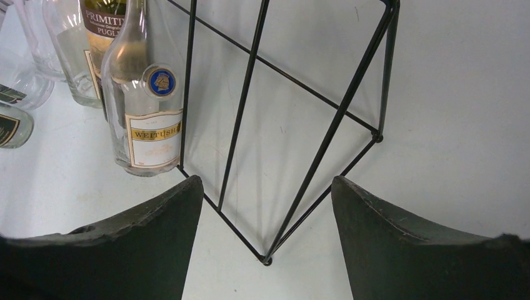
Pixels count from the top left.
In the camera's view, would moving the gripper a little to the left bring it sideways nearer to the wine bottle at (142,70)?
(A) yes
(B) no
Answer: A
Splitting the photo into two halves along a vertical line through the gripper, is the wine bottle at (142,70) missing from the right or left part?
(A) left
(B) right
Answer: B
